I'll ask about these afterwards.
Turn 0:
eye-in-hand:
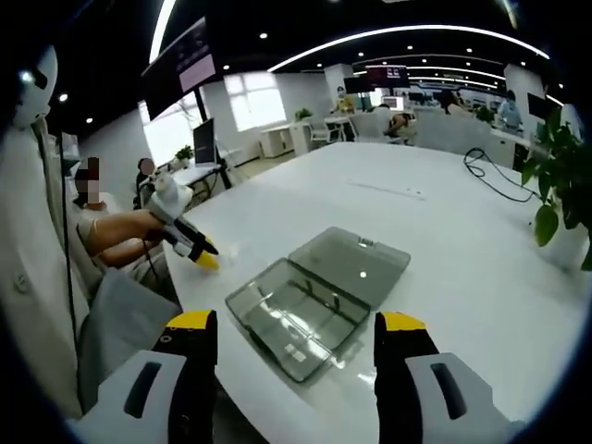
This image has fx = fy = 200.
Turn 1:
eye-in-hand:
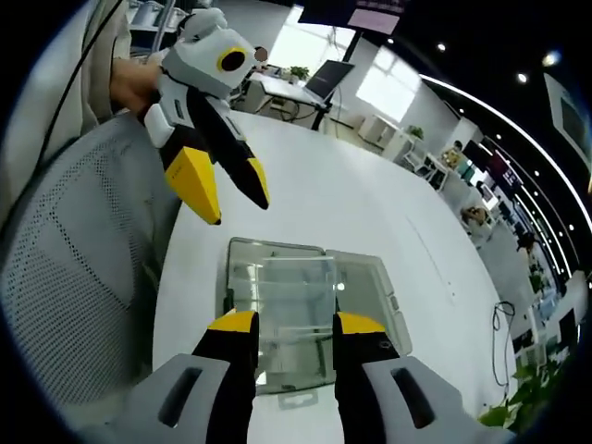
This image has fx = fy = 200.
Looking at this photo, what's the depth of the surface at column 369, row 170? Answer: 0.655 m.
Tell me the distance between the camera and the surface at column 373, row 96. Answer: 3.815 m.
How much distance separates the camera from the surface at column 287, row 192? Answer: 0.379 m.
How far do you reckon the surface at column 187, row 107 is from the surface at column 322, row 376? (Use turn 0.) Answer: 5.135 m.
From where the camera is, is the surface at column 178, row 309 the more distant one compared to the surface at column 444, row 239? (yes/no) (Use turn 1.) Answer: No.
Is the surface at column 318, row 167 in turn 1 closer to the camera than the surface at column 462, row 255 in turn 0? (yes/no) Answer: No.
